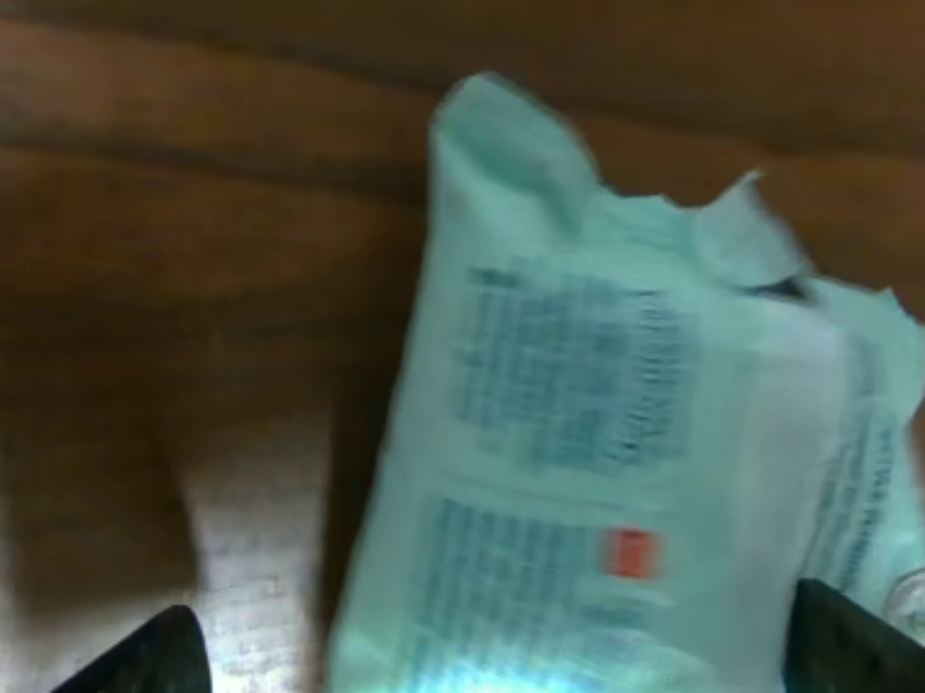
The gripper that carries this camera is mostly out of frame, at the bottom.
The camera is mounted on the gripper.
> How far ahead along the tool axis is the pale green packet at pixel [630, 503] from the TCP (cm)? Round it.
1 cm
> vertical offset, wrist-cam image, gripper line to the pale green packet at pixel [630, 503]
(in cm) Round it.
2 cm up
> gripper to the pale green packet at pixel [630, 503]: go left or go right?
[A] left
[B] right
B
